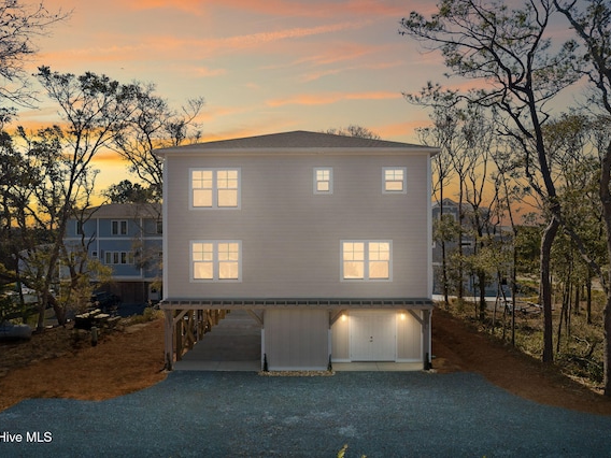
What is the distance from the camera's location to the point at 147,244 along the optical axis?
4047 centimetres

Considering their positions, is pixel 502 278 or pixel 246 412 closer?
pixel 246 412

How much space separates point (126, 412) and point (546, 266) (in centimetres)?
1569

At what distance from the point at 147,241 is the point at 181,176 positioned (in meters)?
24.9

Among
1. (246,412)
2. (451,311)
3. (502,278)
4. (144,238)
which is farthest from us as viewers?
(144,238)

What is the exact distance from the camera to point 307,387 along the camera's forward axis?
15159 millimetres

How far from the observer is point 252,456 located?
33.9ft

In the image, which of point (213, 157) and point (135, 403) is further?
point (213, 157)

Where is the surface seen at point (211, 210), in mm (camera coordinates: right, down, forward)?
(-3496, -700, 17461)

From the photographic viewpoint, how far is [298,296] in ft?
56.7

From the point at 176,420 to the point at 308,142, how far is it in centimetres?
1079

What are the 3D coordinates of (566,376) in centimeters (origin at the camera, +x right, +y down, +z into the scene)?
(906, 514, 1656)

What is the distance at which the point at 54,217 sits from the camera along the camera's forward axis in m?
28.7

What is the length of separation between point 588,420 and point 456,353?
732cm

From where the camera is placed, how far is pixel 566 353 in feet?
65.1

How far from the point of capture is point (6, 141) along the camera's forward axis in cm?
2356

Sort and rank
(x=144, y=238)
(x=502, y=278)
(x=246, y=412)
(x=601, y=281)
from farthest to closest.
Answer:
(x=144, y=238)
(x=502, y=278)
(x=601, y=281)
(x=246, y=412)

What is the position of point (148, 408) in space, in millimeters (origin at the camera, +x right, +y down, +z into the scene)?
(-4399, 5030, 13189)

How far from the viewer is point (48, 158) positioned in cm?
2577

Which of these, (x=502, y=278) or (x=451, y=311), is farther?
(x=451, y=311)

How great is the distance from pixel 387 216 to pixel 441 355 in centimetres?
647

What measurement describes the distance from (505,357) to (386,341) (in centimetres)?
503

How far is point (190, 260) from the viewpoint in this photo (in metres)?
17.4
